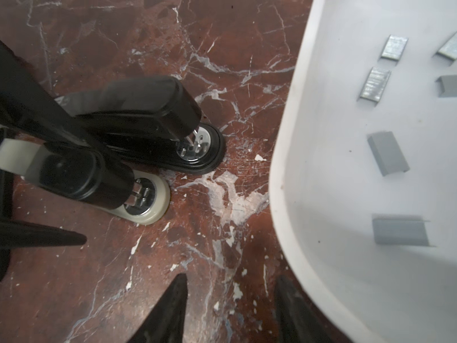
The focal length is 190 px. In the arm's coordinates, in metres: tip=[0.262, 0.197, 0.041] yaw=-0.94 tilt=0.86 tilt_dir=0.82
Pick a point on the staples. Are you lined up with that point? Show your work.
Staples: pixel (388, 151)
Where the gripper would land if lowered vertically: (237, 275)
Offset right in the picture ≈ 0.102 m
Offset up in the picture ≈ 0.069 m
Picture right, in the arm's axes = (cos(yaw), sin(yaw)) = (cos(-0.94), sin(-0.94)) = (0.590, -0.808)
Picture up, in the arm's axes = (-sin(yaw), cos(yaw)) = (0.808, 0.590)
Move = offset right * picture right + offset up * picture up = 0.102 * (0.590, -0.808) + 0.069 * (0.808, 0.590) = (0.116, -0.042) m
Target = tip + move = (0.262, 0.197) + (0.116, -0.042) = (0.378, 0.155) m
Distance to move = sqrt(0.116^2 + (-0.042)^2) = 0.123 m
Lined up (within 0.02 m)? 0.123 >= 0.02, so no
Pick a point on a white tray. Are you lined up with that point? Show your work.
White tray: pixel (284, 149)
Where the gripper would land if lowered vertically: (237, 275)
Offset right in the picture ≈ 0.030 m
Offset up in the picture ≈ 0.048 m
Picture right, in the arm's axes = (cos(yaw), sin(yaw)) = (cos(-0.94), sin(-0.94)) = (0.590, -0.808)
Picture up, in the arm's axes = (-sin(yaw), cos(yaw)) = (0.808, 0.590)
Move = offset right * picture right + offset up * picture up = 0.030 * (0.590, -0.808) + 0.048 * (0.808, 0.590) = (0.056, 0.004) m
Target = tip + move = (0.262, 0.197) + (0.056, 0.004) = (0.318, 0.201) m
Distance to move = sqrt(0.056^2 + 0.004^2) = 0.056 m
Lined up (within 0.02 m)? 0.056 >= 0.02, so no
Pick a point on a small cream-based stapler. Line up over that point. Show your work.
Small cream-based stapler: pixel (85, 178)
Where the gripper would land if lowered vertically: (237, 275)
Offset right in the picture ≈ -0.068 m
Offset up in the picture ≈ 0.046 m
Picture right, in the arm's axes = (cos(yaw), sin(yaw)) = (cos(-0.94), sin(-0.94)) = (0.590, -0.808)
Picture up, in the arm's axes = (-sin(yaw), cos(yaw)) = (0.808, 0.590)
Move = offset right * picture right + offset up * picture up = -0.068 * (0.590, -0.808) + 0.046 * (0.808, 0.590) = (-0.003, 0.082) m
Target = tip + move = (0.262, 0.197) + (-0.003, 0.082) = (0.259, 0.279) m
Distance to move = sqrt((-0.003)^2 + 0.082^2) = 0.082 m
Lined up already (within 0.02 m)? 0.082 >= 0.02, so no
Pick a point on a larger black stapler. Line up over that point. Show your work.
Larger black stapler: pixel (144, 109)
Where the gripper would land if lowered vertically: (237, 275)
Offset right in the picture ≈ -0.038 m
Offset up in the picture ≈ 0.080 m
Picture right, in the arm's axes = (cos(yaw), sin(yaw)) = (cos(-0.94), sin(-0.94)) = (0.590, -0.808)
Picture up, in the arm's axes = (-sin(yaw), cos(yaw)) = (0.808, 0.590)
Move = offset right * picture right + offset up * picture up = -0.038 * (0.590, -0.808) + 0.080 * (0.808, 0.590) = (0.042, 0.078) m
Target = tip + move = (0.262, 0.197) + (0.042, 0.078) = (0.304, 0.275) m
Distance to move = sqrt(0.042^2 + 0.078^2) = 0.089 m
Lined up already (within 0.02 m)? 0.089 >= 0.02, so no
